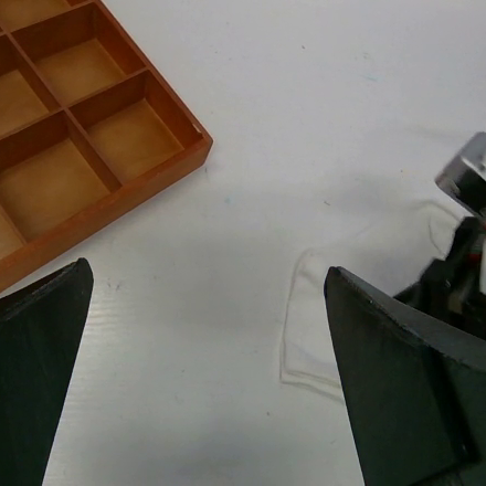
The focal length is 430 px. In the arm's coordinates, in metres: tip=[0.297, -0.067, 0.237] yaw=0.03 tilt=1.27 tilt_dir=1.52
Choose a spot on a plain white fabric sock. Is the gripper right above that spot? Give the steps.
Plain white fabric sock: at (389, 254)
Spot straight below the gripper: (144, 343)
Gap right in the picture ~ 0.237 m
Gap up in the picture ~ 0.098 m
Picture right, in the arm's axes = (cos(yaw), sin(yaw)) = (cos(0.03), sin(0.03)) = (1.000, 0.030)
Picture up, in the arm's axes = (-sin(yaw), cos(yaw)) = (-0.030, 1.000)
Move = gap right * picture right + gap up * picture up = 0.237 * (1.000, 0.030) + 0.098 * (-0.030, 1.000) = (0.234, 0.105) m
Target = tip + move = (0.297, -0.067) + (0.234, 0.105) = (0.531, 0.038) m
Distance to move = sqrt(0.234**2 + 0.105**2) = 0.256 m
Lined up (within 0.02 m)? 0.256 >= 0.02, so no
